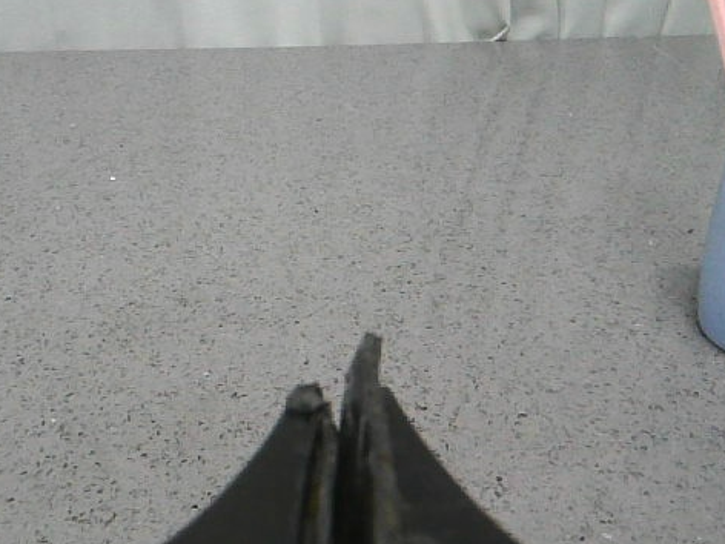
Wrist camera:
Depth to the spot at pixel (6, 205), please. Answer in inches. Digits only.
19.8
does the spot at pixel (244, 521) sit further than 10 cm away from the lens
nope
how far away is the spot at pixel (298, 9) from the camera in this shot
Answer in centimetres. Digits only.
76.9
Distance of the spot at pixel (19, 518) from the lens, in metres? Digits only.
0.302
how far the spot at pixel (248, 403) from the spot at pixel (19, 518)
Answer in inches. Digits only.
4.2
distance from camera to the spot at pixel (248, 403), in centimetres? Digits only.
35.8
